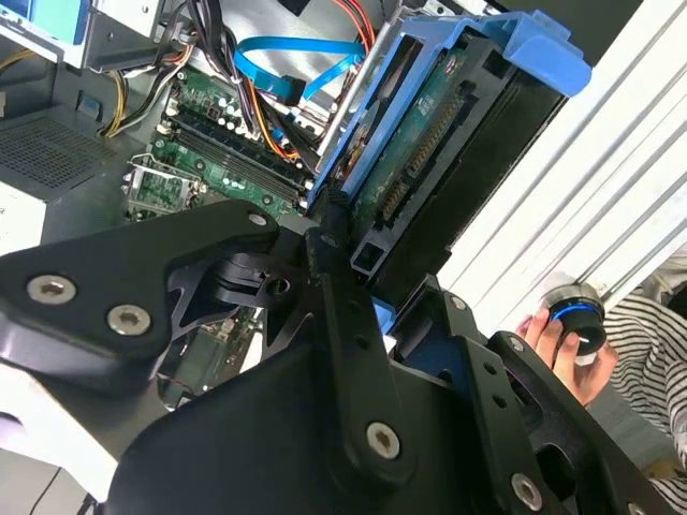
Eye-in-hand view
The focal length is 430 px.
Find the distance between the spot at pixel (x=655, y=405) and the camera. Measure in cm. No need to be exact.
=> 72
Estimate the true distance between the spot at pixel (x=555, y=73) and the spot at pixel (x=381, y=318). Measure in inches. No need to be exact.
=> 3
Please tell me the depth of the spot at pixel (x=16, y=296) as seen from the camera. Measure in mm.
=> 61
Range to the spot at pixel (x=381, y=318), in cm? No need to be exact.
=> 13
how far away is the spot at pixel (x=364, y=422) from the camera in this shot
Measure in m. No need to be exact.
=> 0.06
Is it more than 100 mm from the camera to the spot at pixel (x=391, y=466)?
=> No.
